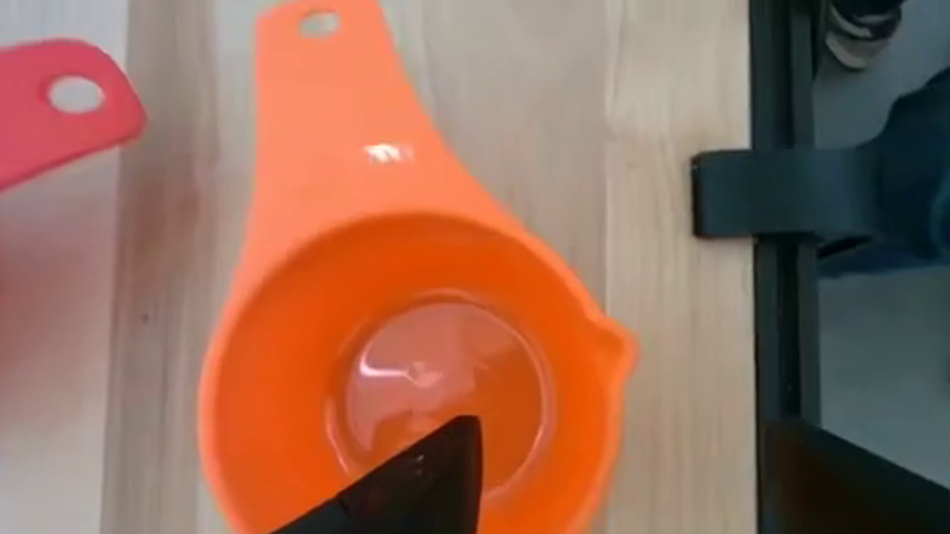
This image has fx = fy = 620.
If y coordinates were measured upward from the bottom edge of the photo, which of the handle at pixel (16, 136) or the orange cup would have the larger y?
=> the handle
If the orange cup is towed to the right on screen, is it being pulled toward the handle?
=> no
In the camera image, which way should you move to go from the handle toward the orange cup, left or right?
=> right
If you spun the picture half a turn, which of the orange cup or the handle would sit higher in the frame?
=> the orange cup
